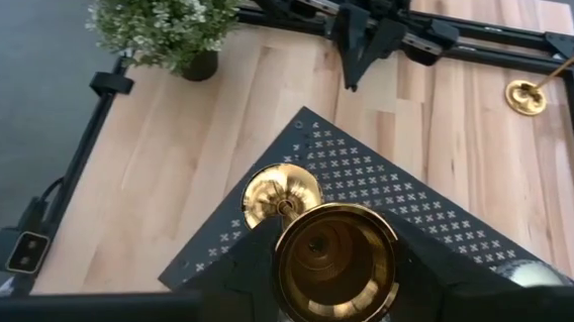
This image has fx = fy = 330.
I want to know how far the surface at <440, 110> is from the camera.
51.8 cm
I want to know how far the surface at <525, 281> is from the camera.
25.4 cm
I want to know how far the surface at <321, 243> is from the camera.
9.9 cm
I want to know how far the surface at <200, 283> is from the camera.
6.0 cm
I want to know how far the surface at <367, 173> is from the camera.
32.4 cm
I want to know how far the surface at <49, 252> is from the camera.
41.3 cm
